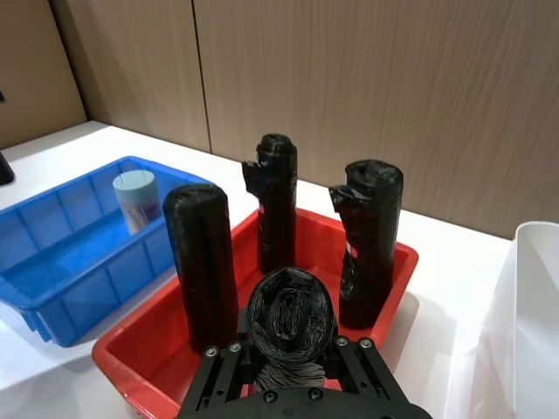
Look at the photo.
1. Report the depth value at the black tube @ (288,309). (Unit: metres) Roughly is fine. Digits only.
0.14
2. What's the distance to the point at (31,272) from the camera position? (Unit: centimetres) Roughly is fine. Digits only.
40
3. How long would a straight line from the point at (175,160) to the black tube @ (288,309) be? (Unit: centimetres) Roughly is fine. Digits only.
58
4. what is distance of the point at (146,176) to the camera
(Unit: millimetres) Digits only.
425
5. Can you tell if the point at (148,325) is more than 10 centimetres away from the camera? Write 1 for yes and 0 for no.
1
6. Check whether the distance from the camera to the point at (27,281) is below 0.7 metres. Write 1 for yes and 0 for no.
1
